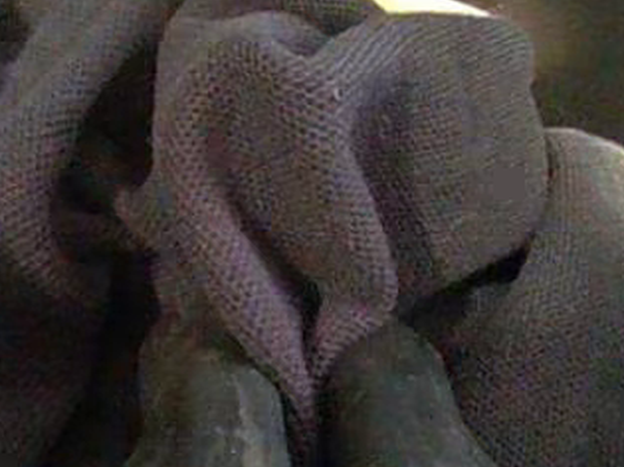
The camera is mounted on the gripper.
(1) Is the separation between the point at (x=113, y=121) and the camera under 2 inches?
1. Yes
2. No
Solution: 2
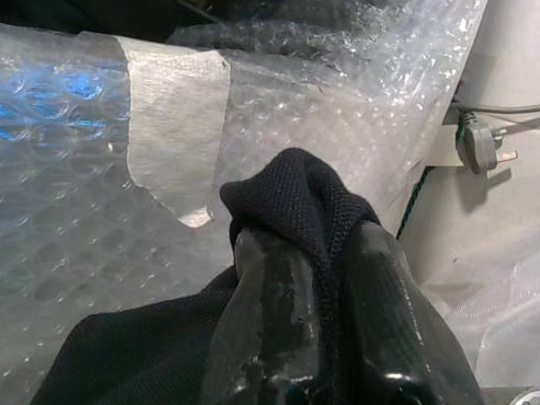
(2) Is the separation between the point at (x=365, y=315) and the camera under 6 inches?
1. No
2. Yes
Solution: 2
